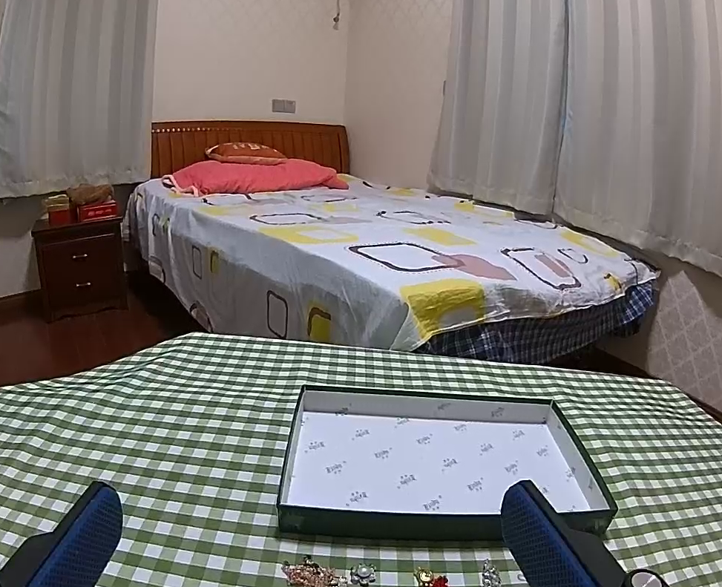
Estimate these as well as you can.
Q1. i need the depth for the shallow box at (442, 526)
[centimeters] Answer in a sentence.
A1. The z-distance from the camera to the shallow box at (442, 526) is 35.8 cm.

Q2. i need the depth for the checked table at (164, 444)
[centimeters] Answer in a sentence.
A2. The z-distance from the camera to the checked table at (164, 444) is 45.8 cm.

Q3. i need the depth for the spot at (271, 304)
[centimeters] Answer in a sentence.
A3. The z-distance from the camera to the spot at (271, 304) is 113.8 cm.

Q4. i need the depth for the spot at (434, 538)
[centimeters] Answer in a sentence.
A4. The z-distance from the camera to the spot at (434, 538) is 36.5 cm.

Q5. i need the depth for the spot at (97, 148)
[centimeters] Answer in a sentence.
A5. The z-distance from the camera to the spot at (97, 148) is 207.1 cm.

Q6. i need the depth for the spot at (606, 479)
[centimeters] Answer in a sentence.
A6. The z-distance from the camera to the spot at (606, 479) is 46.3 cm.

